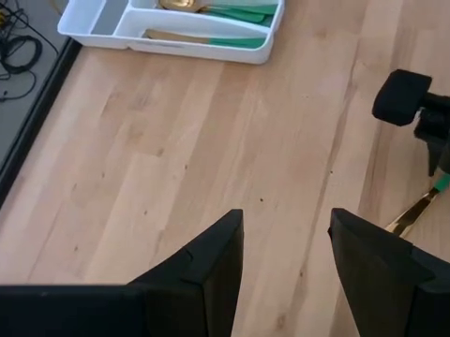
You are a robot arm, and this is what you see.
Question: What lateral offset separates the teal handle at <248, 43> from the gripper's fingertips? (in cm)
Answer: About 2.3 centimetres to the left.

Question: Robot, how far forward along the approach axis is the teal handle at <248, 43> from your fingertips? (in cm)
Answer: 39.4 centimetres from the fingertips.

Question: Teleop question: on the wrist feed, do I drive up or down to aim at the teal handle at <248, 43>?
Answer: Shift up.

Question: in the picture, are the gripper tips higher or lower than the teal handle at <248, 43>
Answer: The gripper tips are lower in the picture.

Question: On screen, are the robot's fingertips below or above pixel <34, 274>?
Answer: The robot's fingertips appear above pixel <34, 274> in the frame.

